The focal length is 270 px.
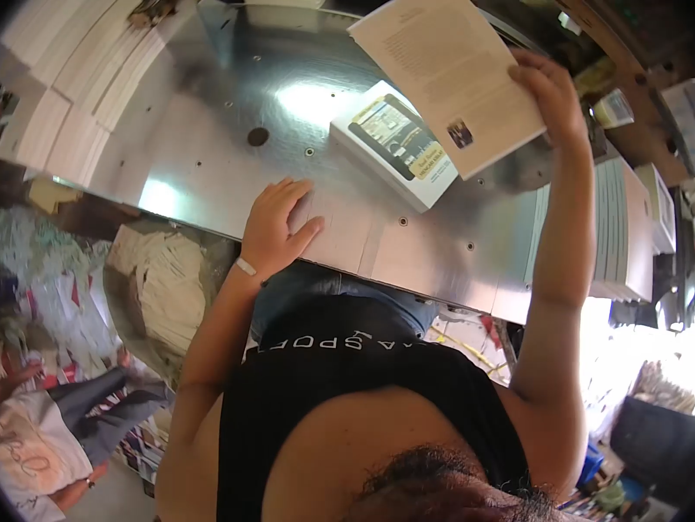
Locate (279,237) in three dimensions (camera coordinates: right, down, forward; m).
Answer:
(-0.097, -0.034, 0.375)

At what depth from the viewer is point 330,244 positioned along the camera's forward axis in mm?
440

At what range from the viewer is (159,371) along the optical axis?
52.6cm

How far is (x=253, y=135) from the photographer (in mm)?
414

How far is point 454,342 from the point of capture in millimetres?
1227

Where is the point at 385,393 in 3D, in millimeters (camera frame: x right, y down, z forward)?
(31, 109, 202)

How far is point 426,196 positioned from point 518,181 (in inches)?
15.37

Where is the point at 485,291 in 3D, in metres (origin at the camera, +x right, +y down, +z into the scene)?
(0.354, 0.078, 0.624)

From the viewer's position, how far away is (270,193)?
1.299 ft

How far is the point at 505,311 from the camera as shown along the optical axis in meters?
0.478

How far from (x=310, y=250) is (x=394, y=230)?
0.144m

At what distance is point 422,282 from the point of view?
18.67 inches

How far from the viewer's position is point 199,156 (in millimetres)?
568

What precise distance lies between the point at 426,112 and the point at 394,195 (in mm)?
201

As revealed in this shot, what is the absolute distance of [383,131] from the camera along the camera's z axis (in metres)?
0.406
